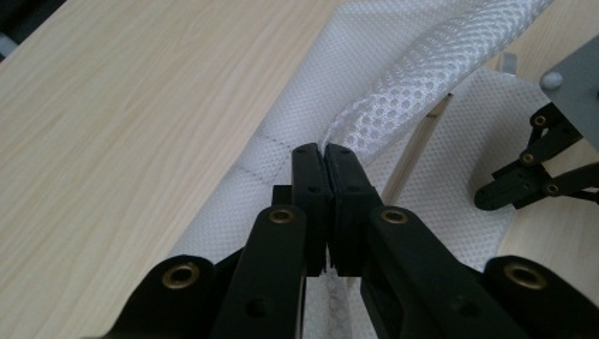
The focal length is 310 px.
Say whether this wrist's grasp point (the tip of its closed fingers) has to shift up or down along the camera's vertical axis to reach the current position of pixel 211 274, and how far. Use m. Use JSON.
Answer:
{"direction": "down", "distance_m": 0.019}

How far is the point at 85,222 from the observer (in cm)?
24.8

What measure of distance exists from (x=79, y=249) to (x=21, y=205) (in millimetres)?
74

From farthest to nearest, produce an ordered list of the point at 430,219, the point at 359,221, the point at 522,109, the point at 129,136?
the point at 129,136 → the point at 522,109 → the point at 430,219 → the point at 359,221

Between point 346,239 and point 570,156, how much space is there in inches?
9.32

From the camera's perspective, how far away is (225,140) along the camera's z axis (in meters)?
0.260

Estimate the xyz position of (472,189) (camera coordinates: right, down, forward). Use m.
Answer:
(0.126, 0.015, 0.222)

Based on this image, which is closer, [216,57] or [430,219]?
[430,219]

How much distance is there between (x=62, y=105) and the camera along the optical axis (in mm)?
293

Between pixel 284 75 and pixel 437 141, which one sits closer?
pixel 437 141

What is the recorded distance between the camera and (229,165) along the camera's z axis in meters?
0.251

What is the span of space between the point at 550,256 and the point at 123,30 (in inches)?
16.62

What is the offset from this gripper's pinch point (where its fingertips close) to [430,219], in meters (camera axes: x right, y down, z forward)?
(0.083, 0.034, 0.106)

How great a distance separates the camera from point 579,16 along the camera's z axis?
10.47 inches

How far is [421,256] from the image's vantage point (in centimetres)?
6.0

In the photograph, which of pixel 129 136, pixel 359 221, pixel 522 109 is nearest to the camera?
pixel 359 221

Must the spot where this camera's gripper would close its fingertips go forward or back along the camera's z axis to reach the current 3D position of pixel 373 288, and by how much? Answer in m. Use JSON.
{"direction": "back", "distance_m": 0.037}

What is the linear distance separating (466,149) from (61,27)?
1.383 ft

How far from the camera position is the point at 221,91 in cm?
27.8

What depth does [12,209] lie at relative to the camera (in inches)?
10.24

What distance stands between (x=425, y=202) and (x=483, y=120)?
84mm

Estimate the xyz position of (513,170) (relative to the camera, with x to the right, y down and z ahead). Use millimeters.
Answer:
(129, 0, 184)

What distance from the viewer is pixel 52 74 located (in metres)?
0.308

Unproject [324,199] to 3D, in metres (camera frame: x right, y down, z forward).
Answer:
(0.007, 0.008, 0.082)

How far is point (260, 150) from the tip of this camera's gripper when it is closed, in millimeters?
144

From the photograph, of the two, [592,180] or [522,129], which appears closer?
[592,180]
